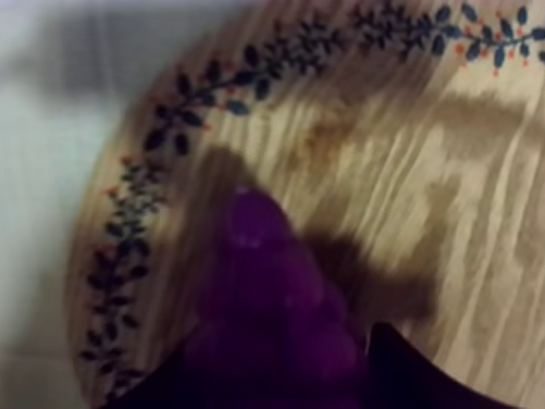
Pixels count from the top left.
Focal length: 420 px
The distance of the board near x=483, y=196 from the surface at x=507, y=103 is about 0.04 m.
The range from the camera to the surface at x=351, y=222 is 0.17 m.
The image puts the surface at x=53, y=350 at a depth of 0.19 m.
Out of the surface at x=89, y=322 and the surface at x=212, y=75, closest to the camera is the surface at x=212, y=75.
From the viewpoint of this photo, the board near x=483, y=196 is 0.16 m away.
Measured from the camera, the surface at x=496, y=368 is 0.18 m away.
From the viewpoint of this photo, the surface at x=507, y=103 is 0.15 m away.
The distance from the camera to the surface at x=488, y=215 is 0.16 m.
